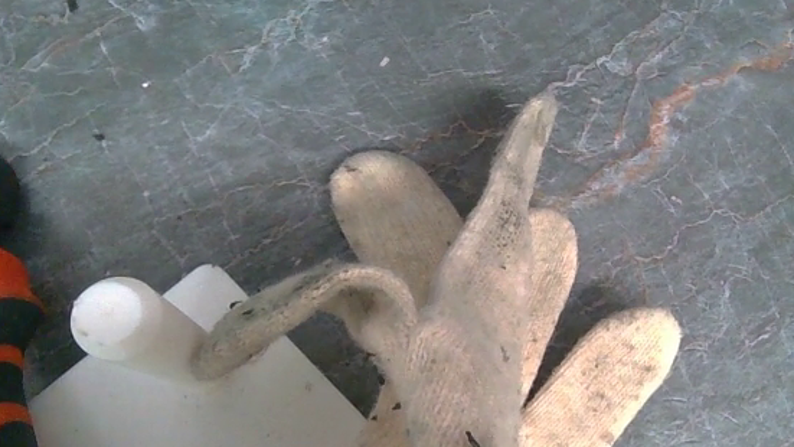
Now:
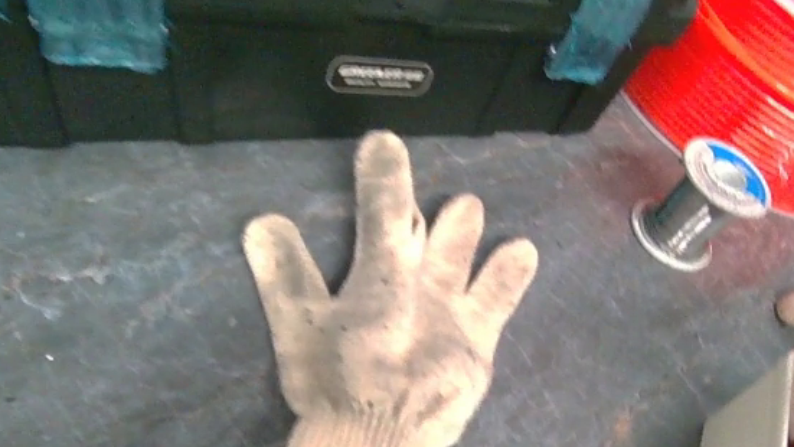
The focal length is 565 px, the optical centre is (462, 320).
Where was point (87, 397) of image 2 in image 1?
[194, 145]
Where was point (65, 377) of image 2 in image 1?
[165, 113]
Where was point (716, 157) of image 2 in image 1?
out of view
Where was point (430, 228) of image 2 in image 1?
out of view
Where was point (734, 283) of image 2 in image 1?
out of view
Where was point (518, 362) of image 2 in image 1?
[777, 167]
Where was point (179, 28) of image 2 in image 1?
out of view
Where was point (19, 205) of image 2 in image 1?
out of view
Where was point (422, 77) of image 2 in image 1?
out of view
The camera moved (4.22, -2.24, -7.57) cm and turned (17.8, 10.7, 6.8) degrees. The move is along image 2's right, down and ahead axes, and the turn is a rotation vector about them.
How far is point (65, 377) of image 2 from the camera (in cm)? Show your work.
In image 1: (165, 113)
Lens distortion: small
Corrected for the turn = (165, 113) rotated by (-17.8, -10.7, -6.8) degrees = (22, 328)
Shift in y = 328 − 377 = -49 px
Pixels from centre = 328 − 320 = 8 px
Depth = (focal length × move down − pixels from centre × move ahead) / shift = (565 × (-2.24) − 8 × (-7.57)) / (-49) = (-1265.6 − (-60.56)) / (-49) = -1205.04 / (-49) = 24.6 cm
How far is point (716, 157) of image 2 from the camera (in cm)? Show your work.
In image 1: out of view, so can't triangulate
Depth ≈ 36.9 cm
